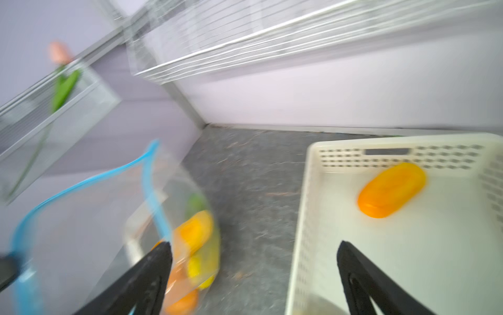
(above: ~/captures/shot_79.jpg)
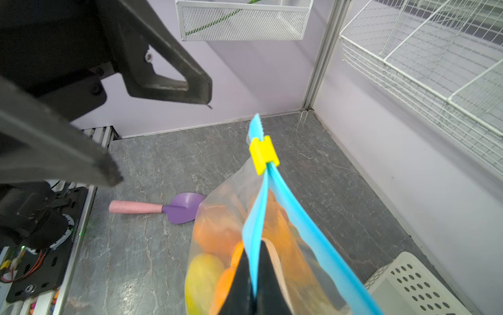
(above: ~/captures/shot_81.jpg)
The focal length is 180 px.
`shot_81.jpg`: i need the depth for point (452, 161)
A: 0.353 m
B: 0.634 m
A: 0.353 m

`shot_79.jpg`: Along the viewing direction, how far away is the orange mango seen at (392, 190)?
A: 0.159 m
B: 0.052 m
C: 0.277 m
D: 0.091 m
C: 0.277 m

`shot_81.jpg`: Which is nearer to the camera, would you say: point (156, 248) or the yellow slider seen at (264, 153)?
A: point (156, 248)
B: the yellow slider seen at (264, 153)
B: the yellow slider seen at (264, 153)

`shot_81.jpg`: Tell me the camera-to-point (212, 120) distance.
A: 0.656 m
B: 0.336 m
A: 0.656 m

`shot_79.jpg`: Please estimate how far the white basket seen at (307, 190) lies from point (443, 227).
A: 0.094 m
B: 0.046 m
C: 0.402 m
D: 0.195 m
D: 0.195 m

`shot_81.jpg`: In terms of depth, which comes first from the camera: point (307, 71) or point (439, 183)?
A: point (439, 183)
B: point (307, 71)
A: point (439, 183)

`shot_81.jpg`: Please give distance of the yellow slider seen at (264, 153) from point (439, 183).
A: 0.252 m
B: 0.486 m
B: 0.486 m

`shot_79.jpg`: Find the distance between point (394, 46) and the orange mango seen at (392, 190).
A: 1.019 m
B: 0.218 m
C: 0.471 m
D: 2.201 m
B: 0.218 m

